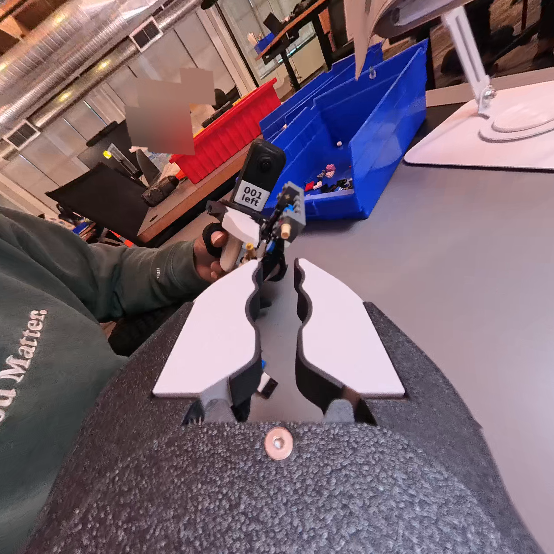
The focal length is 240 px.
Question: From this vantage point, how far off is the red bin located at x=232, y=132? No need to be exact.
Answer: 30 inches

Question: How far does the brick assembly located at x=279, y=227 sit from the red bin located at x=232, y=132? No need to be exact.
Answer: 30 inches

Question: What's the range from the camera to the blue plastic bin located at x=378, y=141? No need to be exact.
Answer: 12 inches

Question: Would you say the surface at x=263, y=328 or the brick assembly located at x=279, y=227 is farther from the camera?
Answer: the surface at x=263, y=328

